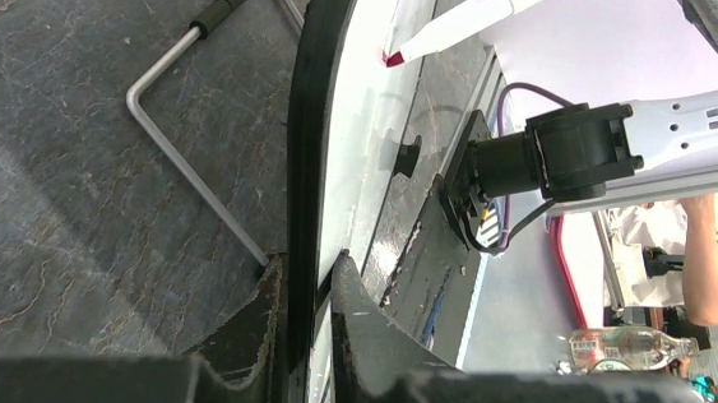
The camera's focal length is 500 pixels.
Query: Does the end effector have to travel left to line up with the black sleeve at column 221, row 9?
Result: yes
Query: How far does the camera sit from the black sleeve at column 221, row 9? Tell me briefly.
Result: The distance between the lens and the black sleeve at column 221, row 9 is 0.257 metres.
